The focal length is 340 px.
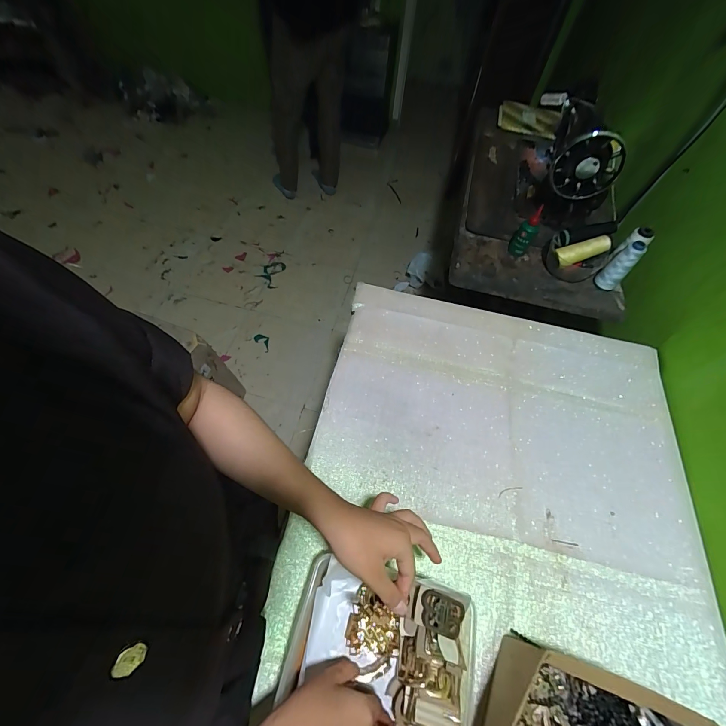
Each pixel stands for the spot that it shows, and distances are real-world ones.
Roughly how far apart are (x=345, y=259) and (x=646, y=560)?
165.1cm

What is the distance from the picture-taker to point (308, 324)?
5.124 ft

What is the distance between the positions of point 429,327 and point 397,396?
16.3 centimetres

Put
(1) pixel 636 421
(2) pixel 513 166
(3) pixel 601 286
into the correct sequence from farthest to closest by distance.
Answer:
1. (2) pixel 513 166
2. (3) pixel 601 286
3. (1) pixel 636 421

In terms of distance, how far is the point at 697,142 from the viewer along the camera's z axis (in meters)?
0.648

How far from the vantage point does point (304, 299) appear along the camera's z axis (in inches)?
63.93

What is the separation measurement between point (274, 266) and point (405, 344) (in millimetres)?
1248

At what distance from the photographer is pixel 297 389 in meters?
1.405

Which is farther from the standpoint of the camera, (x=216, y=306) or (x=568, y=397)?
(x=216, y=306)

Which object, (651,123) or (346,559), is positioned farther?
(651,123)

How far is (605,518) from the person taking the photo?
0.512 metres

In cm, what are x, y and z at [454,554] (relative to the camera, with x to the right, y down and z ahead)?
(12.8, 26.9, 48.1)

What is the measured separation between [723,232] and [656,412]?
1.068 ft

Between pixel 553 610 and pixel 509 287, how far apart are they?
581mm

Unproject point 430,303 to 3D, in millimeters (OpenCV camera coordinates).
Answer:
(138, -121, 698)

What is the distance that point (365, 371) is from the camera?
2.045 feet

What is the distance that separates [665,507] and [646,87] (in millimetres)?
863

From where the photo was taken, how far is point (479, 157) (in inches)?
37.69

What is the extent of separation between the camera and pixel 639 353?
64.9 cm

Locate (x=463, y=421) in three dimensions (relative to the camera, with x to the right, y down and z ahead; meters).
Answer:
(0.172, 0.099, 0.583)

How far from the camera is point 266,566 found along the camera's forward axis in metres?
0.376

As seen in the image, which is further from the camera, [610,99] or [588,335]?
[610,99]

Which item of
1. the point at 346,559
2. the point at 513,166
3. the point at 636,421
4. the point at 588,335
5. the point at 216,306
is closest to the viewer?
the point at 346,559
